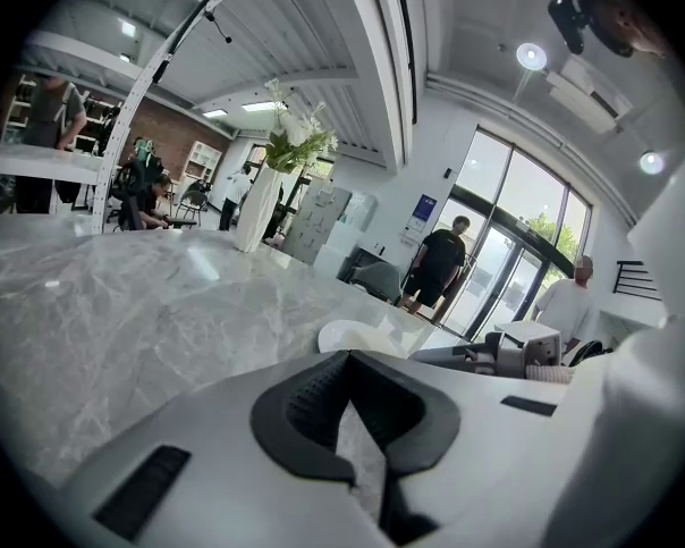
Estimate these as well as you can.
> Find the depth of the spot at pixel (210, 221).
3.74 m
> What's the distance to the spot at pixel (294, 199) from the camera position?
4.07 m
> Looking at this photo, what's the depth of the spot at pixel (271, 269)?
0.39 m
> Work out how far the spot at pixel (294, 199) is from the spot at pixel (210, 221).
2.31 m
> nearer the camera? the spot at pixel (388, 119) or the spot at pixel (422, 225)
the spot at pixel (388, 119)
